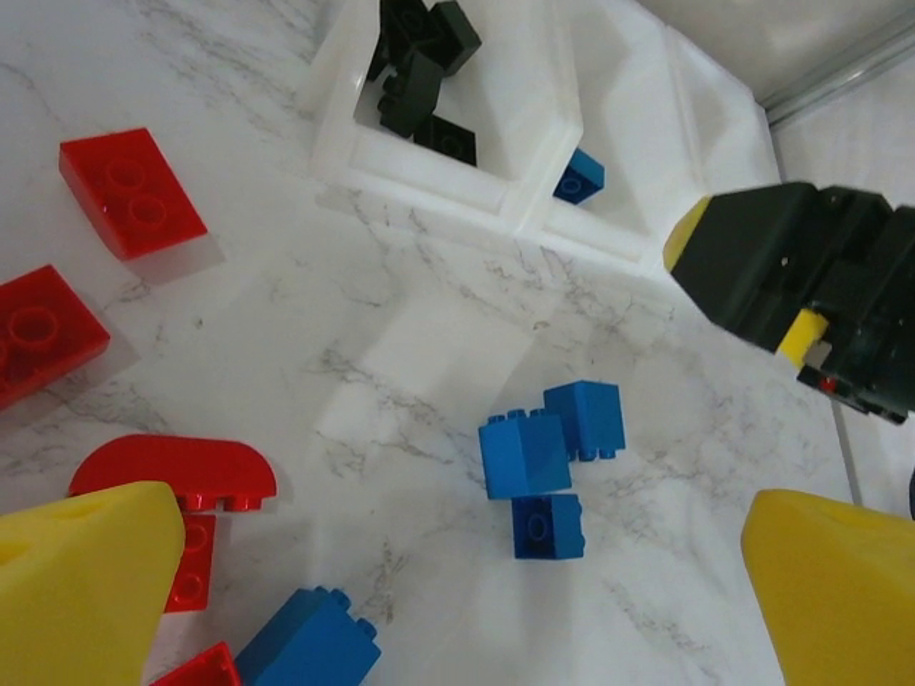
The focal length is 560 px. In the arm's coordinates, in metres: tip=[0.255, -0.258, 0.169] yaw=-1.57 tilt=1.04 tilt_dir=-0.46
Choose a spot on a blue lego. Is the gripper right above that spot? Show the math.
Blue lego: at (309, 643)
Spot straight below the gripper: (213, 532)
Error right in the image ≈ 0.030 m
Error up in the image ≈ -0.036 m
Image right, in the arm's axes = (cos(yaw), sin(yaw)) = (cos(-1.57), sin(-1.57)) = (0.001, -1.000)
Image up, in the arm's axes = (-sin(yaw), cos(yaw)) = (1.000, 0.001)
Move = error right × image right + error up × image up = 0.030 × (0.001, -1.000) + (-0.036) × (1.000, 0.001) = (-0.036, -0.030) m
Goal = tip + move = (0.255, -0.258) + (-0.036, -0.030) = (0.219, -0.288) m
Distance to move = √((-0.036)² + (-0.030)²) = 0.047 m
Lined up (within 0.02 m)? 0.047 ≥ 0.02, so no
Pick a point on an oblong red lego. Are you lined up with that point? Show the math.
Oblong red lego: at (208, 470)
Spot straight below the gripper: (213, 532)
Error right in the image ≈ -0.013 m
Error up in the image ≈ 0.019 m
Image right, in the arm's axes = (cos(yaw), sin(yaw)) = (cos(-1.57), sin(-1.57)) = (0.001, -1.000)
Image up, in the arm's axes = (-sin(yaw), cos(yaw)) = (1.000, 0.001)
Move = error right × image right + error up × image up = -0.013 × (0.001, -1.000) + 0.019 × (1.000, 0.001) = (0.019, 0.013) m
Goal = tip + move = (0.255, -0.258) + (0.019, 0.013) = (0.274, -0.245) m
Distance to move = √(0.019² + 0.013²) = 0.023 m
Lined up (within 0.02 m)? 0.023 ≥ 0.02, so no
